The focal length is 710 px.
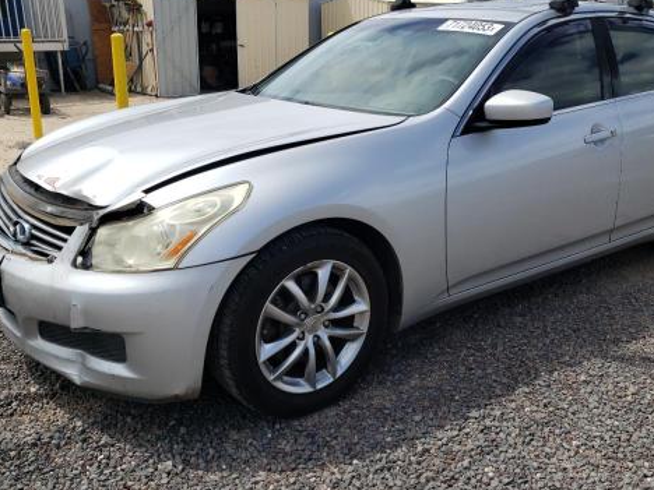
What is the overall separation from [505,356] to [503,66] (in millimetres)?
1350

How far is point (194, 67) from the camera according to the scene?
1442cm

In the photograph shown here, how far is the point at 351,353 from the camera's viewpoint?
112 inches

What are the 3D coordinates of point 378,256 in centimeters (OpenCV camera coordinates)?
(21, 5, 290)

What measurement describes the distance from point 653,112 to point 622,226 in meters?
0.66

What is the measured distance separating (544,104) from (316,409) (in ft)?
5.26

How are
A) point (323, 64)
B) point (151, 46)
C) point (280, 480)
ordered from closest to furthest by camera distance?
point (280, 480) < point (323, 64) < point (151, 46)

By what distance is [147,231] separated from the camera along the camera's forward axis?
2450 mm

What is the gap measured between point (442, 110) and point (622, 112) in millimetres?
1245

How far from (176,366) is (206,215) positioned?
53 centimetres

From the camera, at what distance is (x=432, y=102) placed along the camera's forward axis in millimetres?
3136

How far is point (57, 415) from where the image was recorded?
9.16ft

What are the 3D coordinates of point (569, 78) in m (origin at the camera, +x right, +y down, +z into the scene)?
(1.25, -0.86, 3.54)

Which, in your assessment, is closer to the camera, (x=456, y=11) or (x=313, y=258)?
(x=313, y=258)

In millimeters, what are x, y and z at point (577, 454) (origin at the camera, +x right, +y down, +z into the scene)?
(903, 755, 2512)

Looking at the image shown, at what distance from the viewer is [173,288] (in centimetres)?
238

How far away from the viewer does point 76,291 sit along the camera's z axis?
244 cm

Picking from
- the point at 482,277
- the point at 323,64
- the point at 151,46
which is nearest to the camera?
the point at 482,277

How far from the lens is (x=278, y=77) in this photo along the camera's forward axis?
409 cm

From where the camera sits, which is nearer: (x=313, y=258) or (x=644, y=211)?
(x=313, y=258)

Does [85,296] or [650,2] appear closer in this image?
[85,296]

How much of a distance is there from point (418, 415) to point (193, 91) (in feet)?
41.8

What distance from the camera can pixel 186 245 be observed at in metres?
2.41
